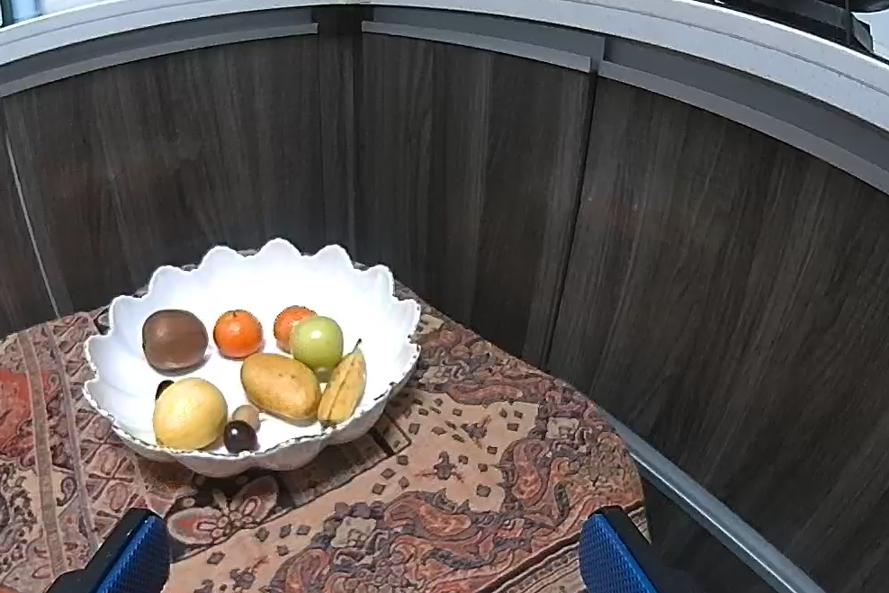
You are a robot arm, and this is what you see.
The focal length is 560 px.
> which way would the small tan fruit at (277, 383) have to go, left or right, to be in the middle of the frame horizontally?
right
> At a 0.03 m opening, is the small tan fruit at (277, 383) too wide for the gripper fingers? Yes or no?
yes
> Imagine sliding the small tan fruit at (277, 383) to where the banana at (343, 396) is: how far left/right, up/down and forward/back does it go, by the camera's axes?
0.053 m right, 0.009 m down and 0.009 m back
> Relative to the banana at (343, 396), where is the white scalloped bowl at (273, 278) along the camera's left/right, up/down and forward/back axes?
0.079 m left, 0.110 m up and 0.129 m forward
